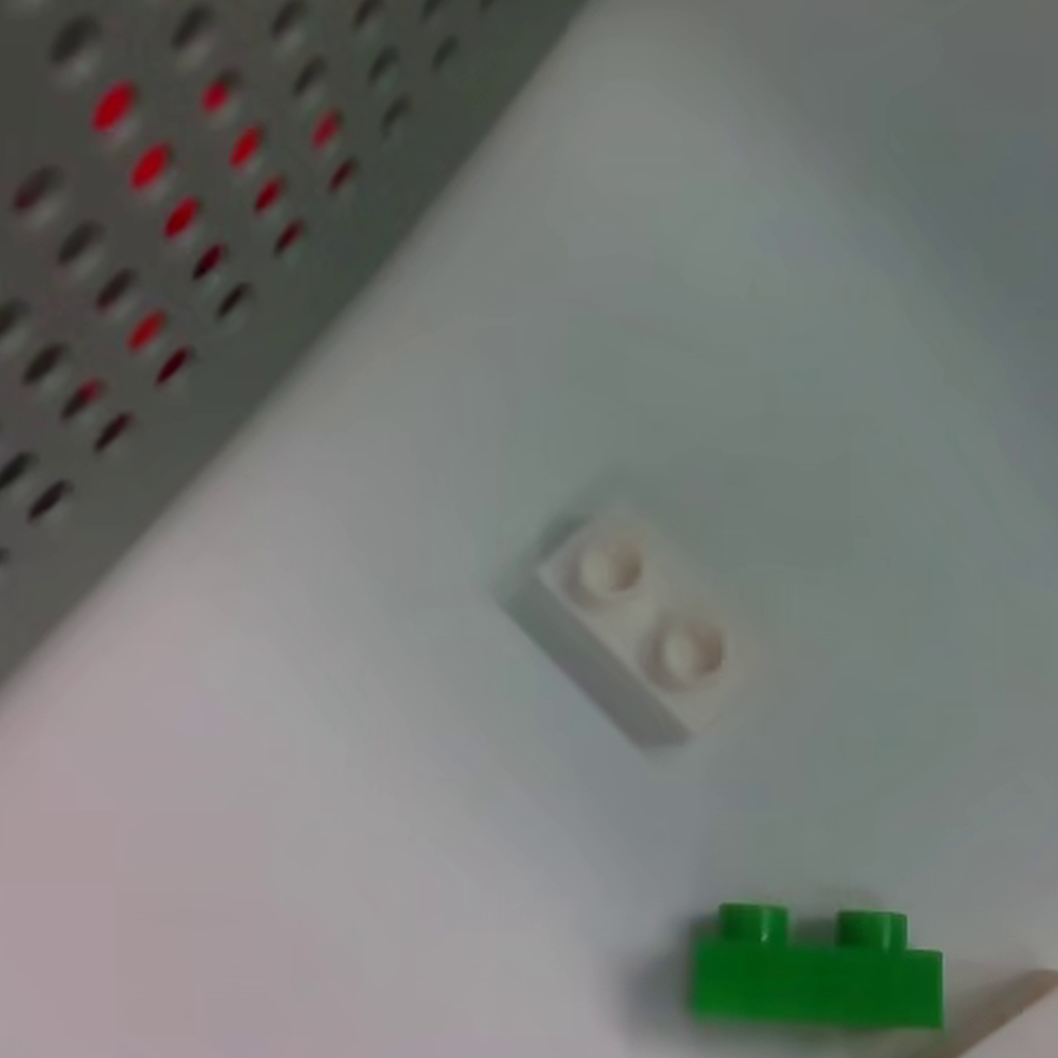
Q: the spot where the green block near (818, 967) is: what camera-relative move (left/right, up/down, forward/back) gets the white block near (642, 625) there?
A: 23mm right; 42mm down; 13mm back
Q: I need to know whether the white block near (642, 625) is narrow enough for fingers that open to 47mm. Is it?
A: Yes
